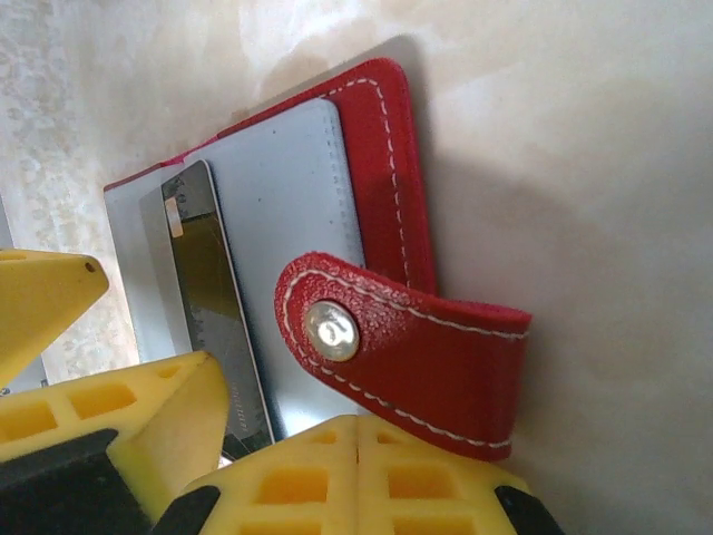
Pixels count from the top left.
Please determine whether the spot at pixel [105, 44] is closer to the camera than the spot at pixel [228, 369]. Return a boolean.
False
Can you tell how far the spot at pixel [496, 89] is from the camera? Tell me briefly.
0.06 m or so.
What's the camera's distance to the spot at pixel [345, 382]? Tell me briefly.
0.07 m.
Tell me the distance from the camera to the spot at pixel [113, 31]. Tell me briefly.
0.16 m or so.
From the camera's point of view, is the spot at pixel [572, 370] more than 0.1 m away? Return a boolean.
False
